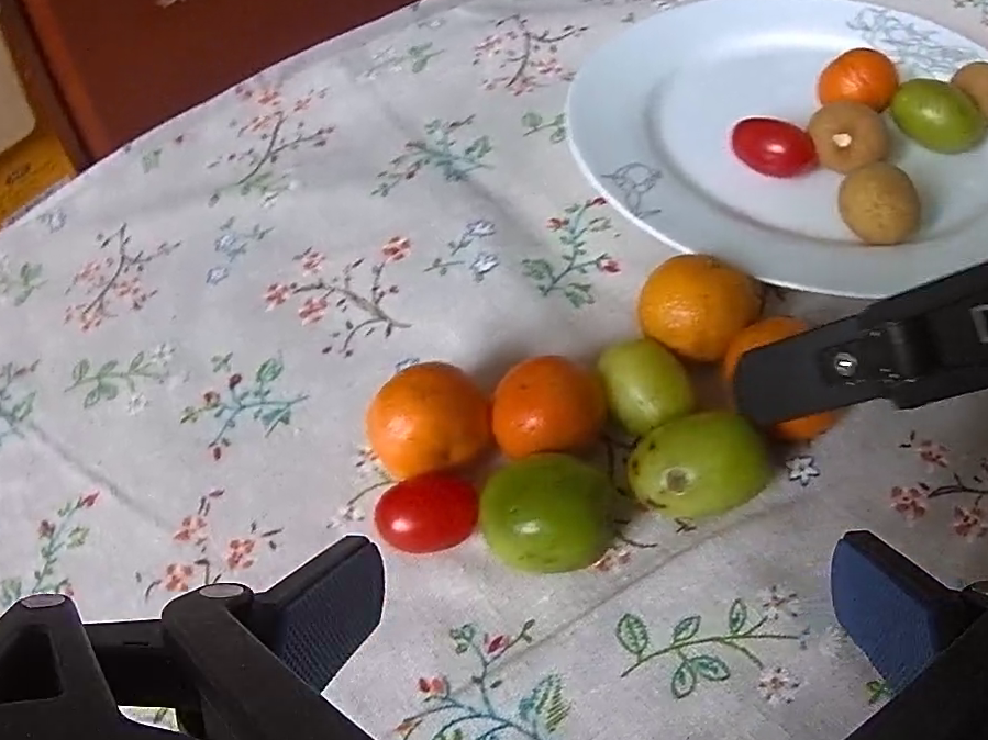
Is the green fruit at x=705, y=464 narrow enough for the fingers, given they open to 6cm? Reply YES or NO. YES
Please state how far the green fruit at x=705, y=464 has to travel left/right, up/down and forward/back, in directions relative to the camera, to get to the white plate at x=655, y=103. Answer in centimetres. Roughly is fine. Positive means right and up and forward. 0, 13, 13
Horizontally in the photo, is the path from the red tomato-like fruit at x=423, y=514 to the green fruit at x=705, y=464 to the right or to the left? right
